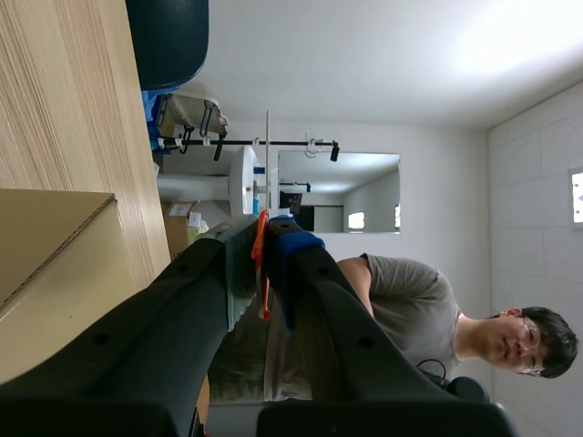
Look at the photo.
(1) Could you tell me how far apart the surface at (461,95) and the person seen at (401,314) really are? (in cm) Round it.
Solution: 157 centimeters
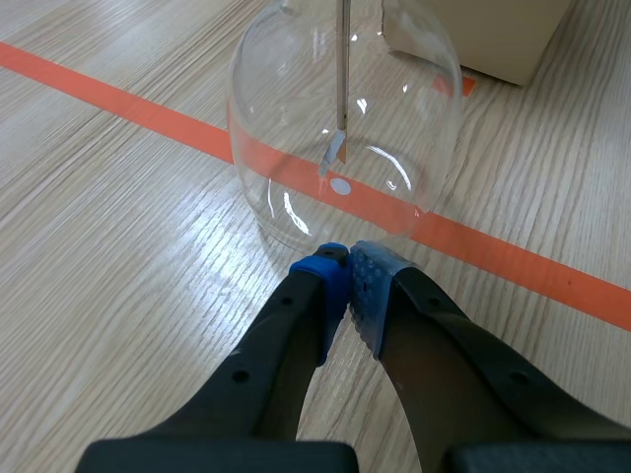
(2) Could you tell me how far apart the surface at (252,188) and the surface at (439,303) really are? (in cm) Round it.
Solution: 13 centimeters
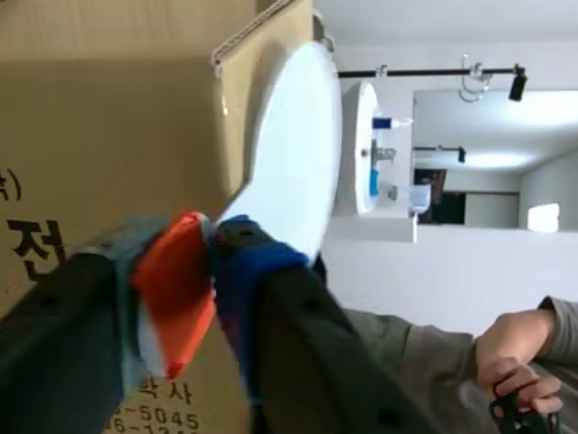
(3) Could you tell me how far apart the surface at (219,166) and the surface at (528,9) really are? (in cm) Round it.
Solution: 227 centimeters
